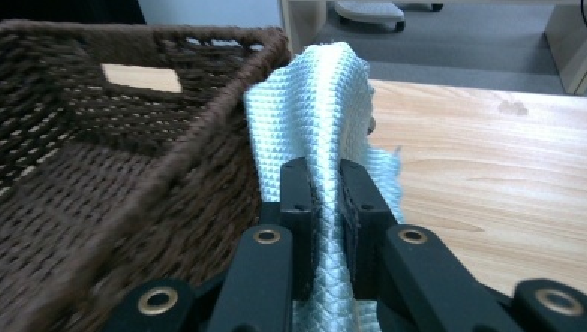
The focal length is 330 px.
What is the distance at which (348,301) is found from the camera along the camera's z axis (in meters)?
0.08

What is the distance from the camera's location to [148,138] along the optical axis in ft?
0.97

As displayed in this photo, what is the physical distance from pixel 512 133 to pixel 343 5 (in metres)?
1.80

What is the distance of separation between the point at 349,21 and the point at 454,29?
1.883 feet

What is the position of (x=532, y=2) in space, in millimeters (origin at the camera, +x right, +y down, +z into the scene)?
(839, -576, 1137)

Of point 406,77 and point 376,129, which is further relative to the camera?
point 406,77

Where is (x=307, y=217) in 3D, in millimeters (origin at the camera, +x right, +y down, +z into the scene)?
(3, 12, 76)

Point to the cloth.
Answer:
(319, 120)

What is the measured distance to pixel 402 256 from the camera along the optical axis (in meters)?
0.06

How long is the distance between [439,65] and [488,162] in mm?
1403

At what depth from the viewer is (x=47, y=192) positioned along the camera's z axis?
282 mm

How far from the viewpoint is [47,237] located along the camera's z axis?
9.80 inches

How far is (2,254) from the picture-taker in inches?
9.47

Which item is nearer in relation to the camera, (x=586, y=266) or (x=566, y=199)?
(x=586, y=266)

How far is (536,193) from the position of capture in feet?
0.78

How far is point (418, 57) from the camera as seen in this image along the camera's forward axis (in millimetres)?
1556

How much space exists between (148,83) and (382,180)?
36.4 cm

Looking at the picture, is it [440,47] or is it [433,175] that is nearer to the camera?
[433,175]
